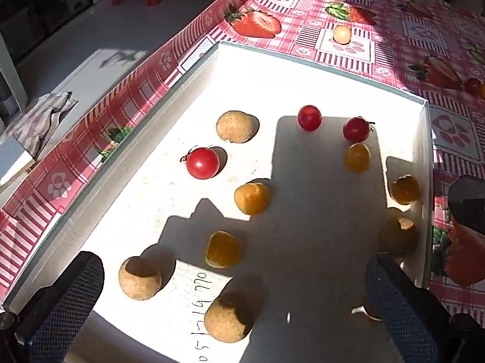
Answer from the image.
<question>Which way, left or right in the camera view, would the small orange fruit @ column 251, row 197 need to slide to close the horizontal gap with the brown round fruit @ column 140, row 278?</question>
<answer>left</answer>
<question>Which arrow key, left or right, moves a cursor on this image from the small orange fruit @ column 251, row 197 toward the brown round fruit @ column 140, row 278?</question>
<answer>left</answer>
